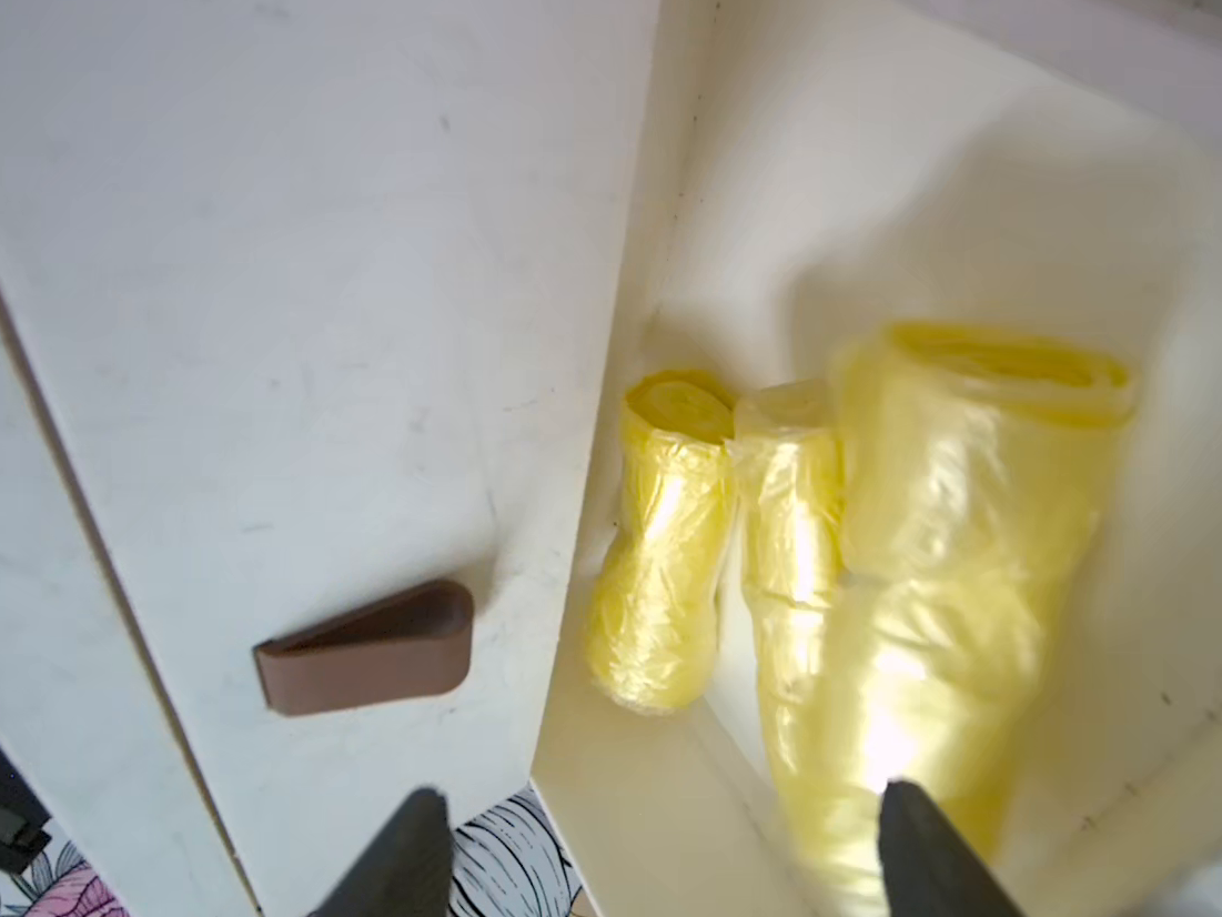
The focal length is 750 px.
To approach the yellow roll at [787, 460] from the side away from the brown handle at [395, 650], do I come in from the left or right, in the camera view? right
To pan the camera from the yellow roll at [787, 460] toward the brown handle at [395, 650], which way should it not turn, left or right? right
